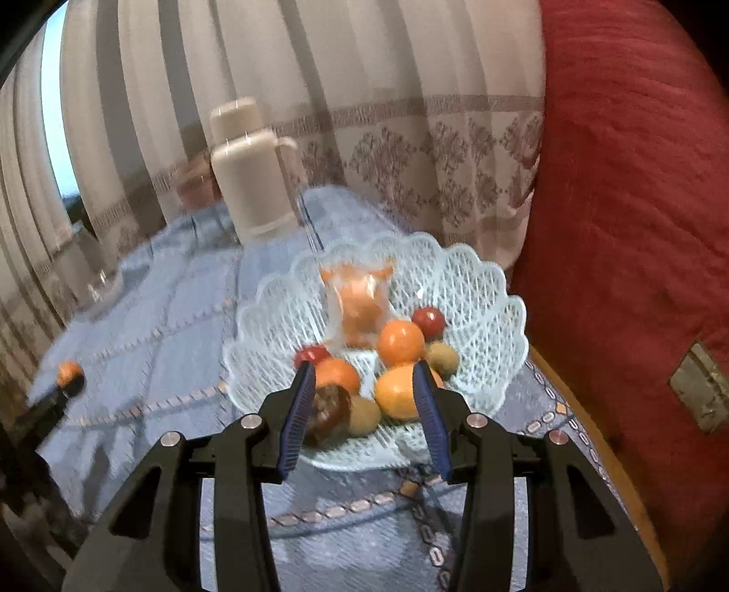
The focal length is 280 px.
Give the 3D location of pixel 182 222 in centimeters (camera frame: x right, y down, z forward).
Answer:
(-40.2, -17.1, 52.4)

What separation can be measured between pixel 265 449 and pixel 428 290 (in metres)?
0.217

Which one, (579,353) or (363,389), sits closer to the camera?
(363,389)

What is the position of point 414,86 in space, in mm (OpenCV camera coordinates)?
(136, -536, 552)

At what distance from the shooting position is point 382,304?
229 mm

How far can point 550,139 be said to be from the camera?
0.685 meters

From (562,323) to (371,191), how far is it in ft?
2.629

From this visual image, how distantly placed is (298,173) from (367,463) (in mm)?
437

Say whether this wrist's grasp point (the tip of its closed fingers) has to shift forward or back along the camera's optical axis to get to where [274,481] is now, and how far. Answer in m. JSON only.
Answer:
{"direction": "back", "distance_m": 0.066}

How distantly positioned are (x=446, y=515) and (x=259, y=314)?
0.685 feet

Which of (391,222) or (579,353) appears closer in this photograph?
(391,222)

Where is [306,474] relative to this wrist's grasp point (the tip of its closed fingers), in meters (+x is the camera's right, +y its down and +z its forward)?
(-0.038, 0.082, 0.031)

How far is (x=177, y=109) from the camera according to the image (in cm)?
44.6

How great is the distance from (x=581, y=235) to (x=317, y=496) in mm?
964

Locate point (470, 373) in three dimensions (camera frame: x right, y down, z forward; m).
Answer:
(0.079, 0.054, 0.186)

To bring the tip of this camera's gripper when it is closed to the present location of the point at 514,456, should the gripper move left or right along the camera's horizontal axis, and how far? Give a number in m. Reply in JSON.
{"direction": "right", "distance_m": 0.043}

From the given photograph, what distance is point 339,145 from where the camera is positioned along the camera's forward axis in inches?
23.86

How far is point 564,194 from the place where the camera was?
0.703 metres

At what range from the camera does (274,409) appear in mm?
85

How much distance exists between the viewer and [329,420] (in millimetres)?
142

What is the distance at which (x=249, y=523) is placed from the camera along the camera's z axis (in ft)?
0.134

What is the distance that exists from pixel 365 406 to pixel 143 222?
2.456 feet

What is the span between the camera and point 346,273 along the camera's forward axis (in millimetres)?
240

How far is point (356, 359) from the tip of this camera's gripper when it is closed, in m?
0.103

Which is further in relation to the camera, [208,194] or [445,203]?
[445,203]

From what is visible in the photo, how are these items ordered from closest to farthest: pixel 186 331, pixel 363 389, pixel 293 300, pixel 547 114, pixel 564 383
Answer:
1. pixel 363 389
2. pixel 293 300
3. pixel 186 331
4. pixel 547 114
5. pixel 564 383

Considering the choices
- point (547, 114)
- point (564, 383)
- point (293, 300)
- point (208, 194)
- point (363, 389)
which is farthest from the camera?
point (564, 383)
